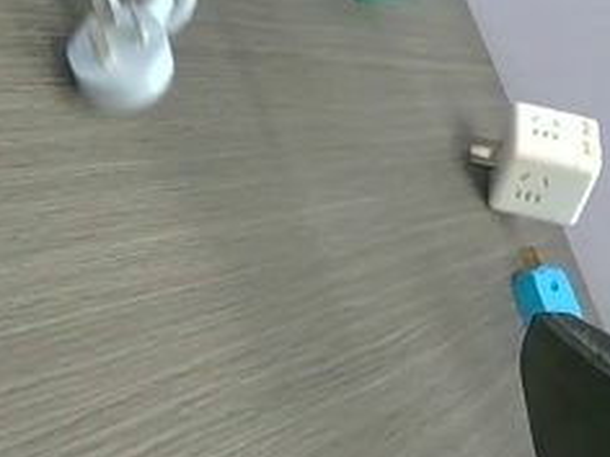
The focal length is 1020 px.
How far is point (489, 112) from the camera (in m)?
0.742
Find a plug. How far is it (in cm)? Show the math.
Location: (546, 163)
Opposite edges: (471, 149), (597, 176)
Size in the image = √((597 − 471)² + (176 − 149)²) = 129 px
Physical size ≈ 8.5 cm
Distance from the camera = focal length × physical size / size in the image = 1020 × 8.5 / 129 = 67.2 cm
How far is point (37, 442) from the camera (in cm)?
29.7
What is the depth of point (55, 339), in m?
0.318
